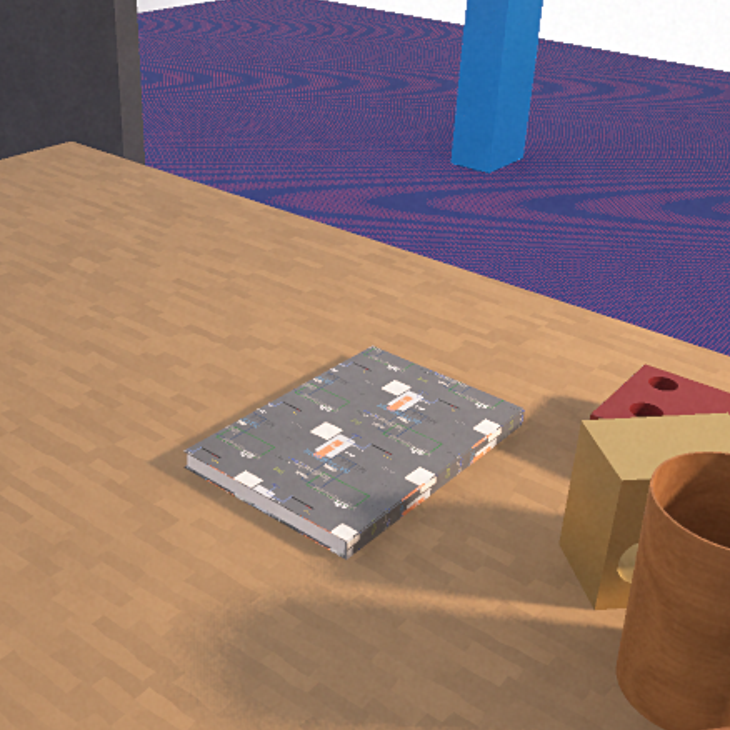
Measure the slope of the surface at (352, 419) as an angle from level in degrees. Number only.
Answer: 0
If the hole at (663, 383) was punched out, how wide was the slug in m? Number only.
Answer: 0.02
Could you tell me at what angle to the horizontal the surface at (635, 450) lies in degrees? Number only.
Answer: 0
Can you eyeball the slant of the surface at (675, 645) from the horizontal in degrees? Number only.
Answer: 88
